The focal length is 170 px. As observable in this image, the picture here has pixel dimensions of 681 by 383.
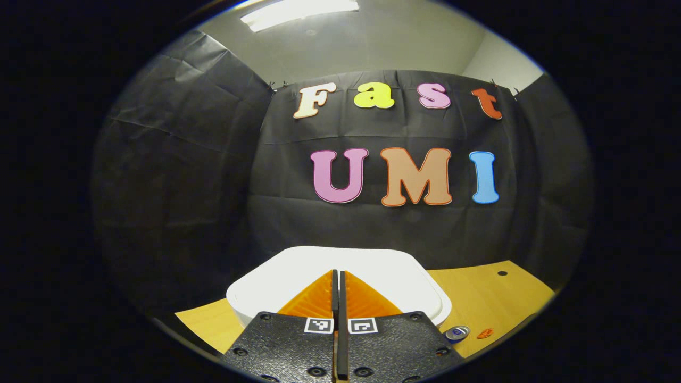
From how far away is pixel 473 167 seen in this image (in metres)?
0.607

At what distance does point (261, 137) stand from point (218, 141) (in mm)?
367

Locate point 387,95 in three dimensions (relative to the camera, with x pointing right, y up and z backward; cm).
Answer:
(26.6, 62.4, -77.2)

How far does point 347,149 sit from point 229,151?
0.607m

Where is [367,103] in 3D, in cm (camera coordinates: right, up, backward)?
(15.0, 56.0, -80.3)

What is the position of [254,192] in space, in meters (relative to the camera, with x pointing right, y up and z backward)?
(-0.522, 0.002, -0.925)

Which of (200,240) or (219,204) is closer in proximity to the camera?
(200,240)

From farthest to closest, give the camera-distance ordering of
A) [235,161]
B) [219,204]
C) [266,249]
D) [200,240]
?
1. [266,249]
2. [235,161]
3. [219,204]
4. [200,240]

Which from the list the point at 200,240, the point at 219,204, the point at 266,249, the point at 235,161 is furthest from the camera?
the point at 266,249

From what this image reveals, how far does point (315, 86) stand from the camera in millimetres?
911

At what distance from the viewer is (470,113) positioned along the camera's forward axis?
23.54 inches

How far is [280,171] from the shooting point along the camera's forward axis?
90.2cm

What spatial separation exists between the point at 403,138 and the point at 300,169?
0.556m

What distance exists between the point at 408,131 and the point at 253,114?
2.926 ft

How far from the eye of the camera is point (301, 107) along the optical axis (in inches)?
35.86

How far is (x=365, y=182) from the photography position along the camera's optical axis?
0.773 m

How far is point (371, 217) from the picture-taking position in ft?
2.484

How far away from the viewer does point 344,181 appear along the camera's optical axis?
0.806 m

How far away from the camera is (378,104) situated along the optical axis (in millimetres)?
785

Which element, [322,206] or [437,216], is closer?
[437,216]

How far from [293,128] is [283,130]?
73 millimetres

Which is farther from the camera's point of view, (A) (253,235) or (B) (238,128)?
(A) (253,235)

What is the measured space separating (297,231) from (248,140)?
658 millimetres
